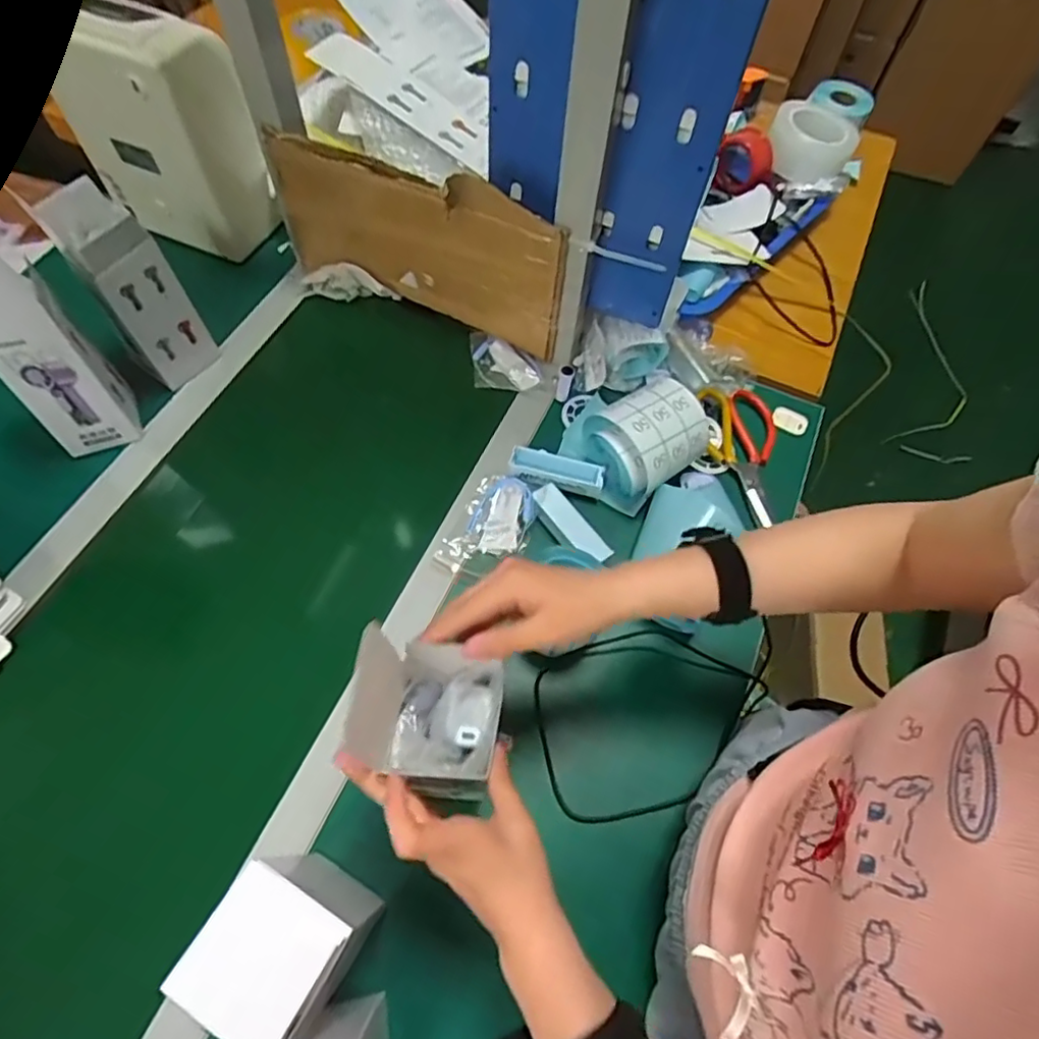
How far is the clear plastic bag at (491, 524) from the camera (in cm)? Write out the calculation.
Edges: (518, 478), (456, 574)
Physical size ≈ 11.7 cm
Size in the image = √((518 − 456)² + (574 − 478)²) = 114 px
Focal length ≈ 610 px
Depth = focal length × physical size / size in the image = 610 × 11.7 / 114 = 62.6 cm
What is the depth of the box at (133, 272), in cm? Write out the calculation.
Edges: (60, 187), (200, 372)
Physical size ≈ 24.2 cm
Size in the image = √((200 − 60)² + (372 − 187)²) = 232 px
Depth = focal length × physical size / size in the image = 610 × 24.2 / 232 = 63.6 cm
